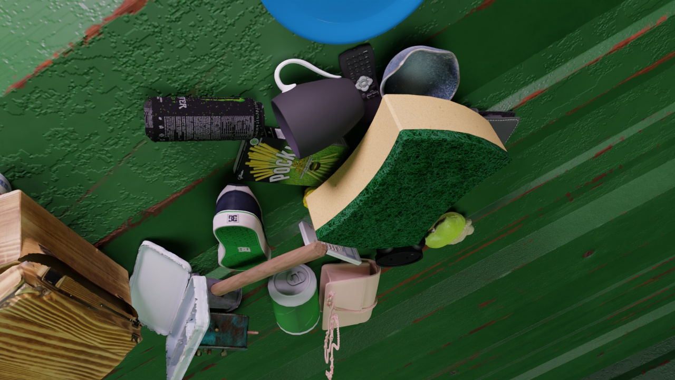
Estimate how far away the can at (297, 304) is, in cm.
90.6
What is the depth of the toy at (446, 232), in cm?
93.7
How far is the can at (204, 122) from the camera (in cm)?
58.5
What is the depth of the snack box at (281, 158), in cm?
69.1
